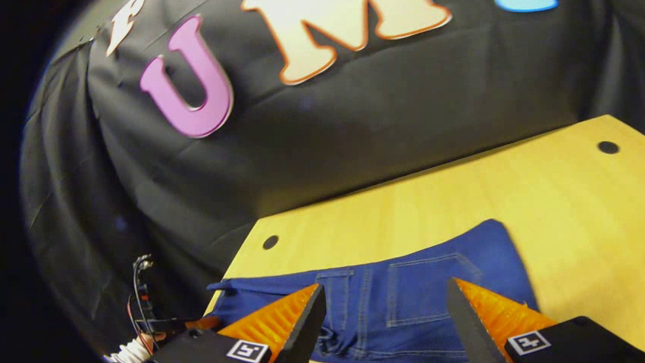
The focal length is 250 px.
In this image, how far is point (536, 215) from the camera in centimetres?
28.3

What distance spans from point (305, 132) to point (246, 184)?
10.45 inches

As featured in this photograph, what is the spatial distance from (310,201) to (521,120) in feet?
2.022

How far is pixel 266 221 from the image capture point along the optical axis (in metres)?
0.791

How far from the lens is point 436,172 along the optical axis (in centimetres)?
54.4

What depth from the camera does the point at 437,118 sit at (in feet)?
1.540

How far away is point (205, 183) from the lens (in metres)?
0.720

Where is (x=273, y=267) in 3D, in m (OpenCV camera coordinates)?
(-0.130, 0.237, 0.563)

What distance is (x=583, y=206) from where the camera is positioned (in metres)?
0.223

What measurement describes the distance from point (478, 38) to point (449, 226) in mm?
448

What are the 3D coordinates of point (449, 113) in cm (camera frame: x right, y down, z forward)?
(26.8, -17.2, 45.5)

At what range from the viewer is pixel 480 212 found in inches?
14.53

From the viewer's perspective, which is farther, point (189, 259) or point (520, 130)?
point (189, 259)

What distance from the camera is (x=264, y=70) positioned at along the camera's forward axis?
19.14 inches

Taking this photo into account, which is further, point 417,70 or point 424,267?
point 417,70

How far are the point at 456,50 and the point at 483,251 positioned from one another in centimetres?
43.7

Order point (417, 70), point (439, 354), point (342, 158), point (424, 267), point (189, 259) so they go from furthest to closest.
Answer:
point (189, 259) → point (342, 158) → point (417, 70) → point (424, 267) → point (439, 354)

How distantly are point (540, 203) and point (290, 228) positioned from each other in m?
0.611

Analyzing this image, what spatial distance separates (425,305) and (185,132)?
0.724m

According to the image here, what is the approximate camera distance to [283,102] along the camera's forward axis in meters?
0.521

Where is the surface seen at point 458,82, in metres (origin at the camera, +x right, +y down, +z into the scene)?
(0.269, -0.242, 0.411)

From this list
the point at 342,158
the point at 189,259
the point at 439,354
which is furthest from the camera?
the point at 189,259
